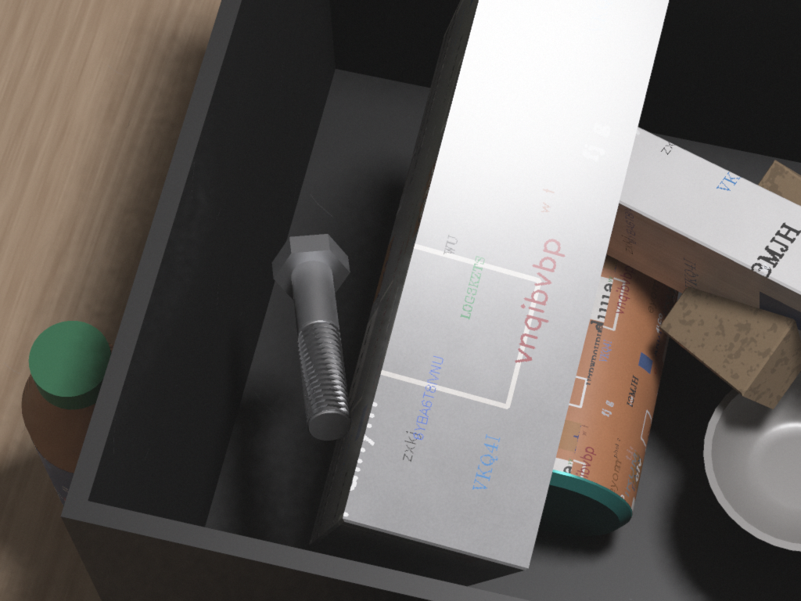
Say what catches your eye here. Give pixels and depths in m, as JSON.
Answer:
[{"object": "box", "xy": [489, 287], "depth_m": 0.730}]

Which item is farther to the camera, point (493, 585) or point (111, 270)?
point (111, 270)

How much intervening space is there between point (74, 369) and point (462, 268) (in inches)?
6.90

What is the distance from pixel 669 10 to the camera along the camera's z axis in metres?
0.926

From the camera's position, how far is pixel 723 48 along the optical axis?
3.094ft

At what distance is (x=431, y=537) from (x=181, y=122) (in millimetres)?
368

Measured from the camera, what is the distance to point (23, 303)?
997 millimetres

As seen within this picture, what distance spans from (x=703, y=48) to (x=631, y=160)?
0.270 ft

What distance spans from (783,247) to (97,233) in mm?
316

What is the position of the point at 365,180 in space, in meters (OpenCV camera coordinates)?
(-0.015, -0.053, 1.015)

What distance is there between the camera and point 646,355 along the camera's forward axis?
92.1cm

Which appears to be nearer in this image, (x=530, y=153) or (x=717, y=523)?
(x=530, y=153)

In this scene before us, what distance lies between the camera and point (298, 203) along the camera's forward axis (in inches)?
39.80

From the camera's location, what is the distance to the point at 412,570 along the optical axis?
2.752 ft

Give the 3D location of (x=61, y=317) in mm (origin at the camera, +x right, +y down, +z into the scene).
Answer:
(-147, 7, 994)

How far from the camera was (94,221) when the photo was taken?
1012 mm

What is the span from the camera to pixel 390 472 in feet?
2.354

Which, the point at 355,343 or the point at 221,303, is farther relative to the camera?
the point at 355,343
